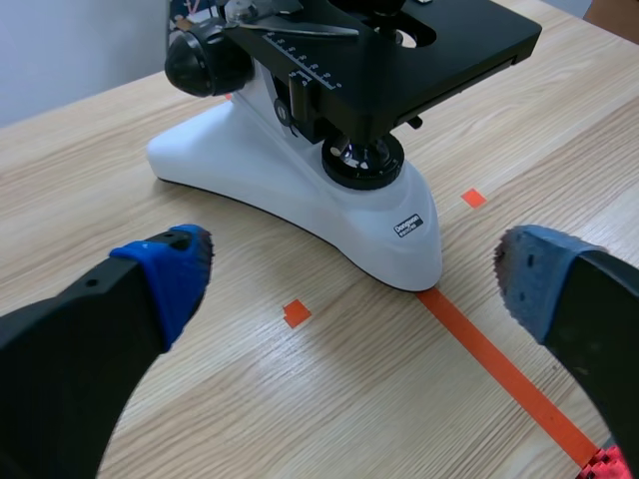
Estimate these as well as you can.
Operator: Locate the diaphragm with one point.
Robot: (365, 178)
